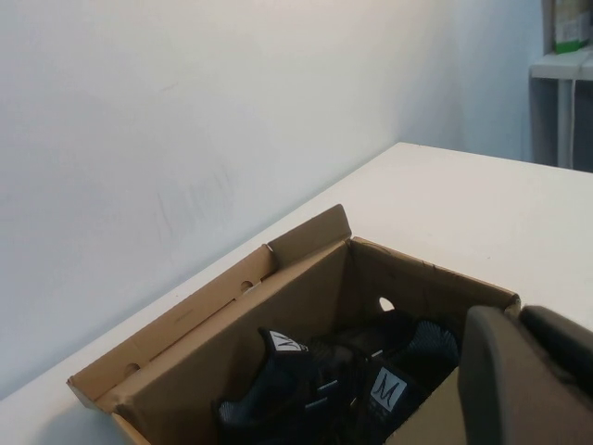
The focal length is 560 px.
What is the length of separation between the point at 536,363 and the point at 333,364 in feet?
1.548

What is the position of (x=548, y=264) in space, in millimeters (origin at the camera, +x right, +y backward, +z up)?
(328, -730, -38)

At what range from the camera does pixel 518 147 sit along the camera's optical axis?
1.528 metres

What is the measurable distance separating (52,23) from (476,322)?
0.684 m

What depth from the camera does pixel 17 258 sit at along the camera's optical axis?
28.01 inches

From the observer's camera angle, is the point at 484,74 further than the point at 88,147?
Yes

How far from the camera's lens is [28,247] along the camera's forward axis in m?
0.717

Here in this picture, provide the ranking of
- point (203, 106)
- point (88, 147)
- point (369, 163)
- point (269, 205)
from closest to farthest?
1. point (88, 147)
2. point (203, 106)
3. point (269, 205)
4. point (369, 163)

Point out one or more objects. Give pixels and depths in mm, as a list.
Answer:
- plain pale wall (184, 110): 803 mm

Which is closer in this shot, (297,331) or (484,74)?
(297,331)

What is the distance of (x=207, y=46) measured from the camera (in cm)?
79.7

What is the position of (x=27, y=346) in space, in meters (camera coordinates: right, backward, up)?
(-0.356, -0.761, -0.149)

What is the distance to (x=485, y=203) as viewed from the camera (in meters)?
0.888

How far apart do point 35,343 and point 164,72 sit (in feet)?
1.330

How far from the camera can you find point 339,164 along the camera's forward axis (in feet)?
3.497

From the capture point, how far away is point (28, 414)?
27.54 inches

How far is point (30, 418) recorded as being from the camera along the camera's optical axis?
2.277 feet

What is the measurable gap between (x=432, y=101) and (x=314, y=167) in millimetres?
363
